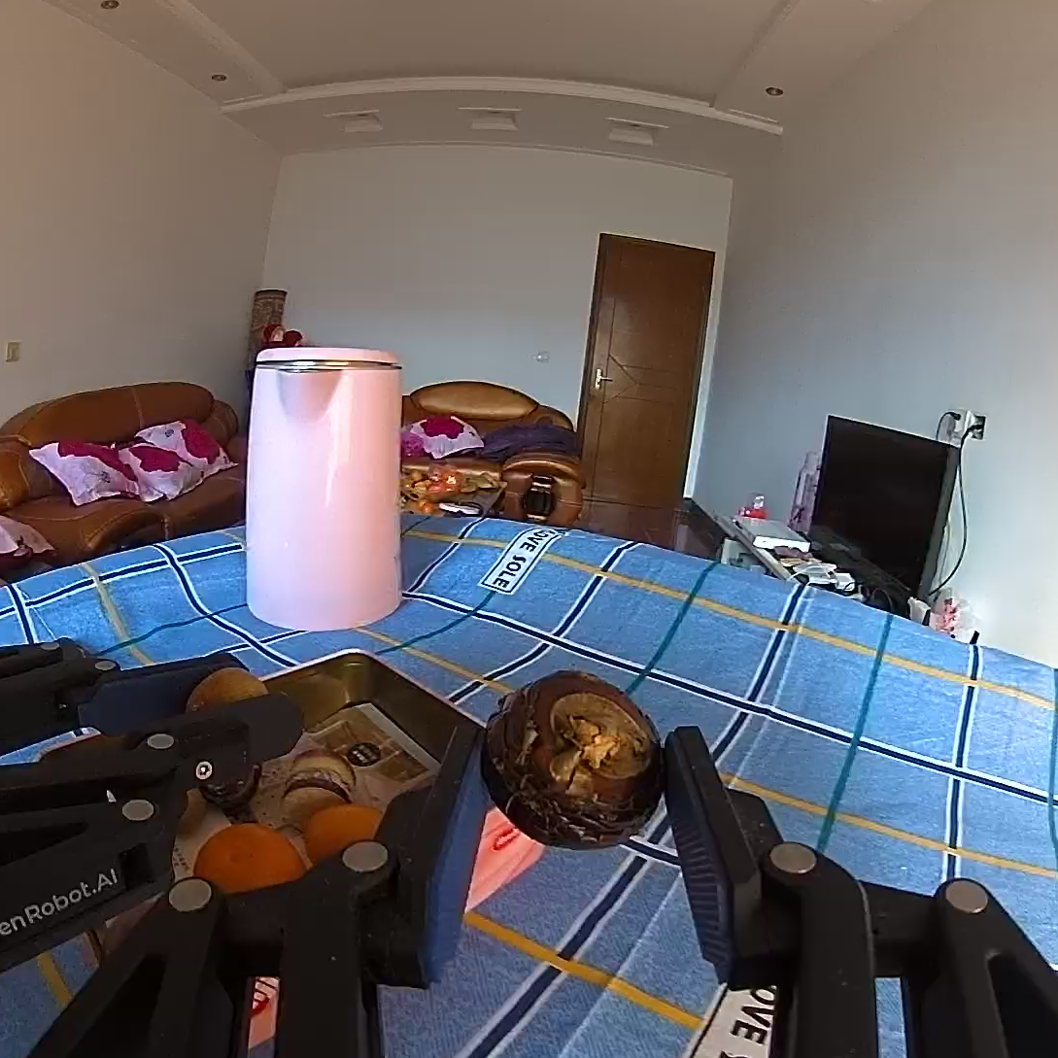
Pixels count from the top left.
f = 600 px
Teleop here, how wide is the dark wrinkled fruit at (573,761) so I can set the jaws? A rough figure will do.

0.03 m

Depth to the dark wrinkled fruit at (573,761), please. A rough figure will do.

0.10 m

